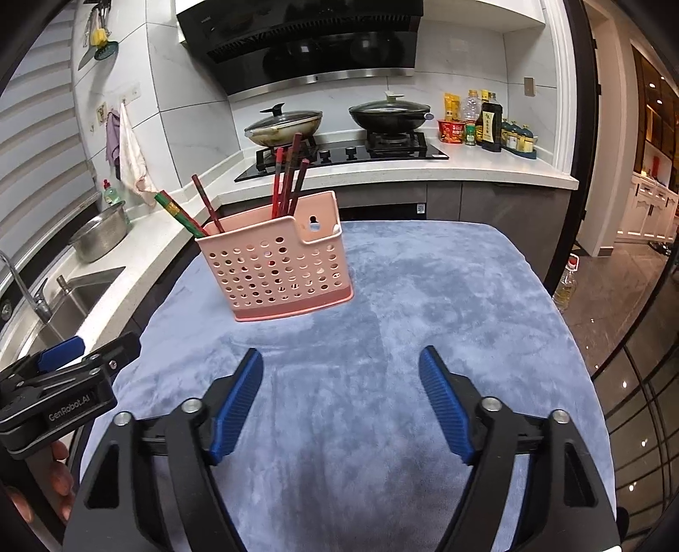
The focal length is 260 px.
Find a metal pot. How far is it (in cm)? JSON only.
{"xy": [274, 131], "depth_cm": 80.8}
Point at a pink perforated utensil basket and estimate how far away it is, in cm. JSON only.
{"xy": [281, 267], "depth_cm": 32.7}
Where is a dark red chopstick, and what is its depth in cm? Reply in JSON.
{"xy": [196, 181], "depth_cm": 31.7}
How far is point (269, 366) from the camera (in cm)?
30.6
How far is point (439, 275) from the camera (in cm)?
38.3
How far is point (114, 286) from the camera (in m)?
0.432
